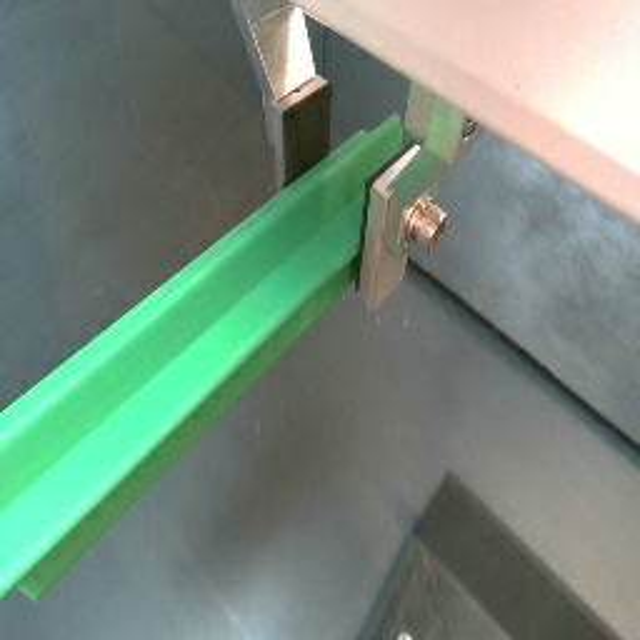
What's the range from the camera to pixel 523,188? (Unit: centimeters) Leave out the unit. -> 31.0
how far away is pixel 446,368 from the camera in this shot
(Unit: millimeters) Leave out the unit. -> 315
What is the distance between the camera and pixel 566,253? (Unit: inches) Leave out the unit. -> 11.8
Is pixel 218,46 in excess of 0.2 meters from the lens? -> yes
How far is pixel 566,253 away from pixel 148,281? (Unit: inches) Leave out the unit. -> 12.6
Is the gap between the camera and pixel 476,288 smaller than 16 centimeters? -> no
